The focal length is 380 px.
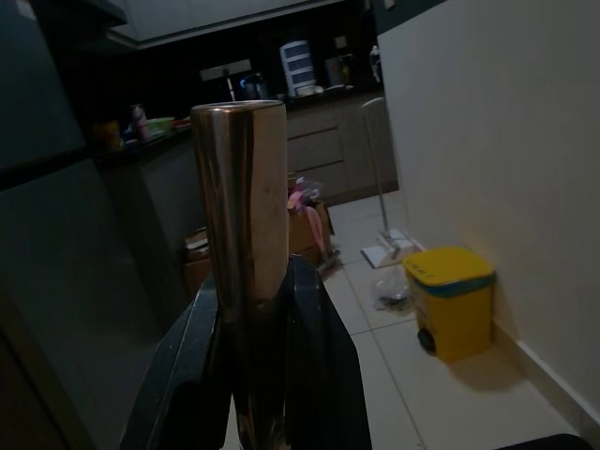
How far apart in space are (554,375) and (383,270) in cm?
78.0

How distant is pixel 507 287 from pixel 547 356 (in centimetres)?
16.9

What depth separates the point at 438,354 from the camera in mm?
1028

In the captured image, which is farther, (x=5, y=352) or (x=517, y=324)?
(x=517, y=324)

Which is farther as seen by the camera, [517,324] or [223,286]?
[517,324]

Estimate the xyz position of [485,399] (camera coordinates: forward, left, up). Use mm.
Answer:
(877, -431, -425)

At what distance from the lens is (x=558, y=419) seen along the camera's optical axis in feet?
2.620

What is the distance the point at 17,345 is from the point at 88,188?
41.3 cm

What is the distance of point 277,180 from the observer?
0.068m

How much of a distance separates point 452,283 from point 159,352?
958 mm

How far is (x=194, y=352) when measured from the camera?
68mm

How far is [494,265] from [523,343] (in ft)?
0.635

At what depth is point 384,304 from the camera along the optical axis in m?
1.330

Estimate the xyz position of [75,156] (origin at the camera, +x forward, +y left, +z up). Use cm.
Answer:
(93.8, 56.1, 15.5)

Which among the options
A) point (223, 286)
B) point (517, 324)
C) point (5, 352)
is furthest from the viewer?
point (517, 324)

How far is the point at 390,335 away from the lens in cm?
116.9

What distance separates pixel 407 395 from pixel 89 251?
0.851m

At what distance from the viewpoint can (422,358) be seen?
1.046 m

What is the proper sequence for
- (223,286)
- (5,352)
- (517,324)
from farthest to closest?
(517,324) > (5,352) > (223,286)

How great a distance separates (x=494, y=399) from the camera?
0.872m

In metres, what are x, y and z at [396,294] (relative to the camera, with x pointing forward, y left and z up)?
(1.273, -0.321, -0.257)

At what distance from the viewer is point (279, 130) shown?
0.222ft
